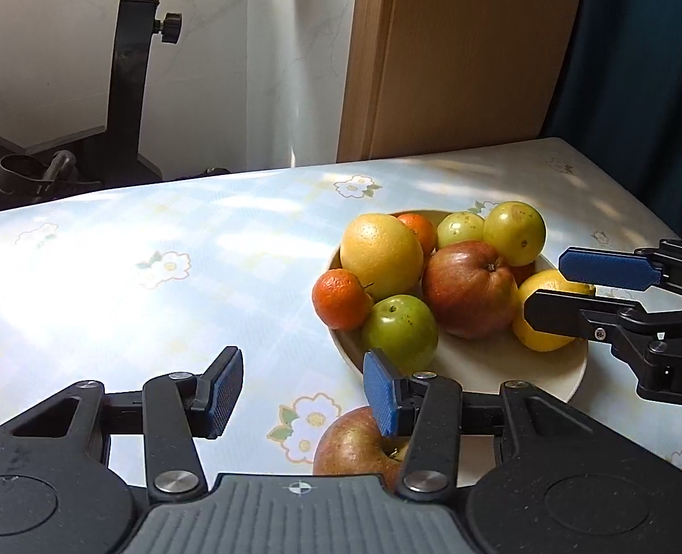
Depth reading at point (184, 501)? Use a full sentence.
In this image, the depth of point (184, 501) is roughly 6 cm.
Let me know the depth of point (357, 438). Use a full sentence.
The distance from the camera to point (357, 438) is 18 cm.
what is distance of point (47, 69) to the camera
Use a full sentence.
From where the picture was taken, point (47, 69) is about 69 cm away.
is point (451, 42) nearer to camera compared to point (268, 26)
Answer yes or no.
Yes
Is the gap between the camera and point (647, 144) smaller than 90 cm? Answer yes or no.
Yes
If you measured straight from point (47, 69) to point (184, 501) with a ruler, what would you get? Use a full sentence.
As the crow flies, point (47, 69) to point (184, 501) is 103 cm.
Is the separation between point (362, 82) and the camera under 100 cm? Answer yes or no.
Yes
